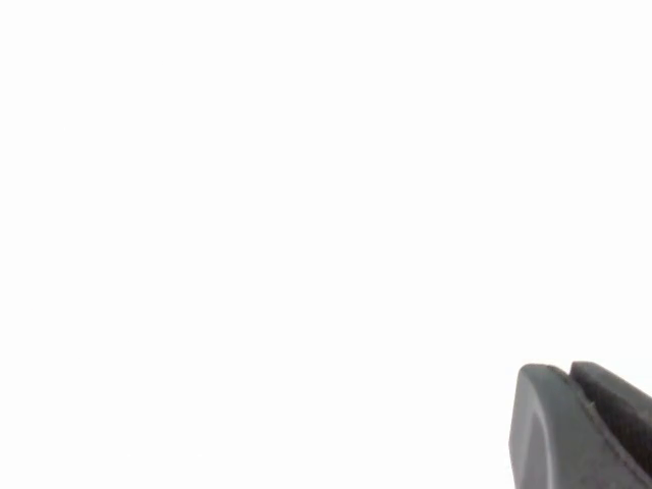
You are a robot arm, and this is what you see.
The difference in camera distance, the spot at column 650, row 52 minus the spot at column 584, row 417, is 0.266 metres.
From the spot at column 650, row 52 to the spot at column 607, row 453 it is 0.344 metres.
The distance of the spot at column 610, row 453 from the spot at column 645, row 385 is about 0.347 metres.
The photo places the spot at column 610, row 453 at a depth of 0.080 metres.
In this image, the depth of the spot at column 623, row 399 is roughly 0.094 metres.
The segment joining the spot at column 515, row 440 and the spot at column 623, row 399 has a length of 0.025 metres.
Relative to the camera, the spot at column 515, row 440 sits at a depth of 0.113 metres.
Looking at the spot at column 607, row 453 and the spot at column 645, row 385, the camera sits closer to the spot at column 607, row 453.
